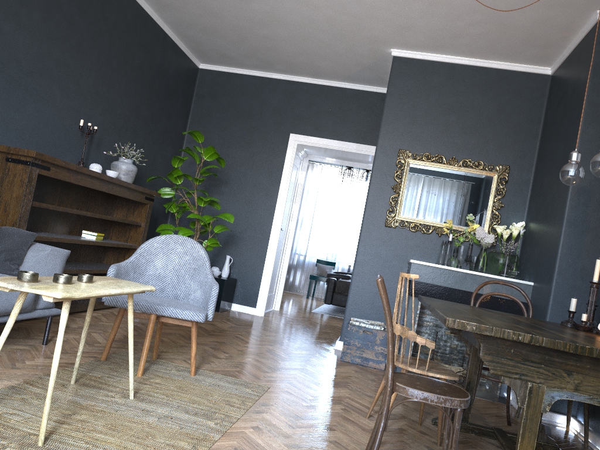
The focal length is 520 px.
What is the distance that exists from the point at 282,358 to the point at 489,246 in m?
2.19

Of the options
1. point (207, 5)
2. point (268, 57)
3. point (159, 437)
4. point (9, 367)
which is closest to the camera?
point (159, 437)

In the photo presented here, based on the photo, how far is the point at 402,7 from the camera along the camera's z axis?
4.29m

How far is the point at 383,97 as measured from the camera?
20.7 ft

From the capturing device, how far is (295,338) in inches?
203

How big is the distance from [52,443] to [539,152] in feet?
14.9

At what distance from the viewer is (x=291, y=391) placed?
3.20m

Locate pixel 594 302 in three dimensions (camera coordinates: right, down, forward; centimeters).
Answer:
(165, 39, 292)

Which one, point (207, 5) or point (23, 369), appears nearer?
point (23, 369)

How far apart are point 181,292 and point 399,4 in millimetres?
2911

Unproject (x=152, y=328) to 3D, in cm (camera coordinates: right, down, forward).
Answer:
(-84, 54, 293)

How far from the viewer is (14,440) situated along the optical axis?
1832mm

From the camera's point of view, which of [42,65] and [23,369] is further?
[42,65]

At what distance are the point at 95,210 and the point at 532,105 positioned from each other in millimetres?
4265

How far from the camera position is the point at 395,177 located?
5047 mm

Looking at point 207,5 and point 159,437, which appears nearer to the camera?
point 159,437

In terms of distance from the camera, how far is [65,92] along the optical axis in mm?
4280

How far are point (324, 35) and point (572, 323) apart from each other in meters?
3.58

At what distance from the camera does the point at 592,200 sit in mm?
3745

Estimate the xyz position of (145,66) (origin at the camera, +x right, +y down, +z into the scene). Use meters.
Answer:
(-1.62, -1.74, 5.42)

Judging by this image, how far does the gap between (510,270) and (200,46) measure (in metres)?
4.21

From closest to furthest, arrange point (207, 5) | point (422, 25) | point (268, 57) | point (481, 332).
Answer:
1. point (481, 332)
2. point (422, 25)
3. point (207, 5)
4. point (268, 57)

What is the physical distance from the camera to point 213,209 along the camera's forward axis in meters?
6.56
